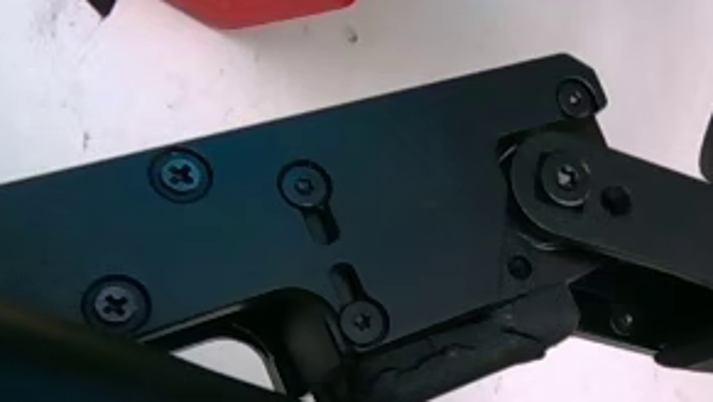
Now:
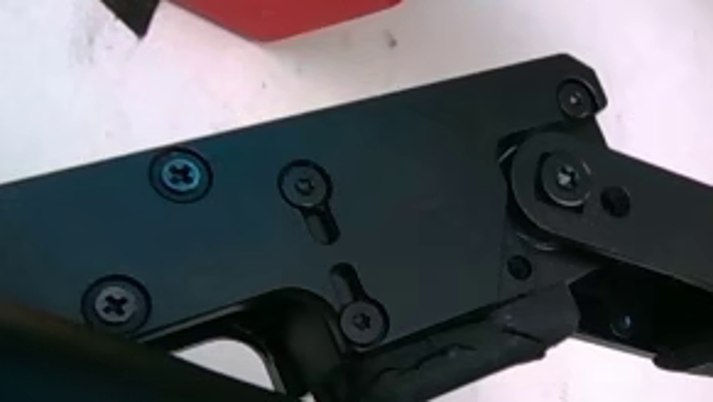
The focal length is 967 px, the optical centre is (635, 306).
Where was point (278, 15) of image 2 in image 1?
[237, 5]
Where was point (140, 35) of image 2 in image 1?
[104, 14]
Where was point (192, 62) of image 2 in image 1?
[153, 43]
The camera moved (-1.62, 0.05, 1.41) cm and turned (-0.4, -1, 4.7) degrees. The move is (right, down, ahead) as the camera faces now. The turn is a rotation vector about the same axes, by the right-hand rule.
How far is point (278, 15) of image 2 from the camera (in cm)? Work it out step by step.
In image 1: (237, 5)
Lens distortion: small
Corrected for the turn = (237, 5) rotated by (0.4, 1, -4.7) degrees = (232, 33)
Parallax in x = 232 - 278 = -46 px
Pixels from centre = 232 - 635 = -403 px
Depth = (focal length * move right - pixels from centre * move ahead) / parallax = (967 * (-1.62) - (-403) * 1.41) / (-46) = (-1566.54 - (-568.23)) / (-46) = -998.31 / (-46) = 21.7 cm
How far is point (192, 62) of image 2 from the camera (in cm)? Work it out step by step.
In image 1: (153, 43)
Lens distortion: small
Corrected for the turn = (153, 43) rotated by (0.4, 1, -4.7) degrees = (153, 78)
Parallax in x = 153 - 192 = -39 px
Pixels from centre = 153 - 635 = -482 px
Depth = (focal length * move right - pixels from centre * move ahead) / parallax = (967 * (-1.62) - (-482) * 1.41) / (-39) = (-1566.54 - (-679.62)) / (-39) = -886.92 / (-39) = 22.7 cm
